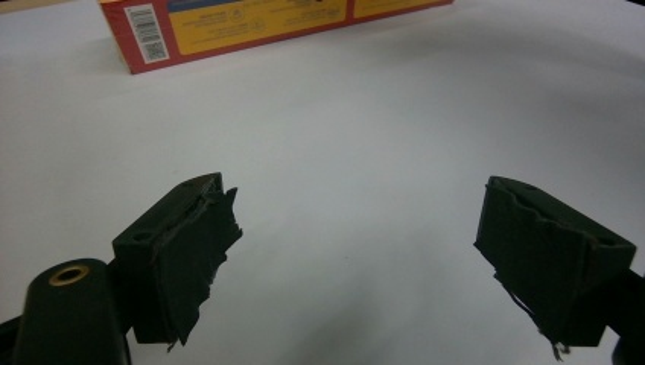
1. what depth is the box @ (265, 23) at
I need it in meters.
0.287 metres
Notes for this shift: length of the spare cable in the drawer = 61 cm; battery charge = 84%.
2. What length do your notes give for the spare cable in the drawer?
61 cm
3. If I'm looking through this camera, how far away is the point at (581, 131) (meters)?
0.233 metres
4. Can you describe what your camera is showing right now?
Two dark gripper fingers with ragged edges are held apart over a white surface, with part of a red and yellow box at the top of the view.
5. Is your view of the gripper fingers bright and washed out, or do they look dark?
They look dark
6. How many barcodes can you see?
One
